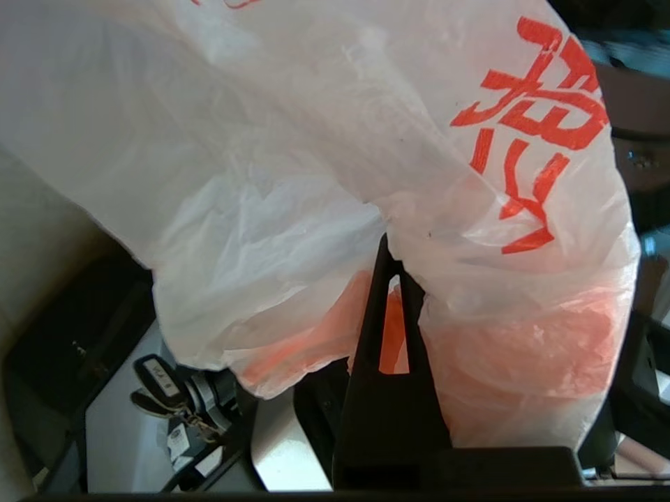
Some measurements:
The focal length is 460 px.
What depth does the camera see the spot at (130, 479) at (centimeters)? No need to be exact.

That's 53 centimeters.

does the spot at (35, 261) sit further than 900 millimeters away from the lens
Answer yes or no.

no

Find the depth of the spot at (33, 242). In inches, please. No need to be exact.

About 23 inches.

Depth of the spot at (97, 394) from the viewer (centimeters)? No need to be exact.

46 centimeters.

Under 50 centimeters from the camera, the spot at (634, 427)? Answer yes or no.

yes

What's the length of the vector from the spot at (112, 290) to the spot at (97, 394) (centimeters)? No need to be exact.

About 11 centimeters, straight-line.

